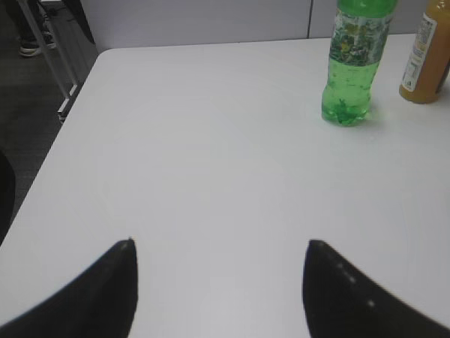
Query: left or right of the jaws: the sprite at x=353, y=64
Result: right
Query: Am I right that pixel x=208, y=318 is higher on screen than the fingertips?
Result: no
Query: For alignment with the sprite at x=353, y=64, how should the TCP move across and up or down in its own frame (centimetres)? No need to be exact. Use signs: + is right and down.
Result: [15, -4]
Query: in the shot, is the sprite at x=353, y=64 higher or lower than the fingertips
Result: higher
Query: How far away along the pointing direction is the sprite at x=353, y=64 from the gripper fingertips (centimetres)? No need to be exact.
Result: 32
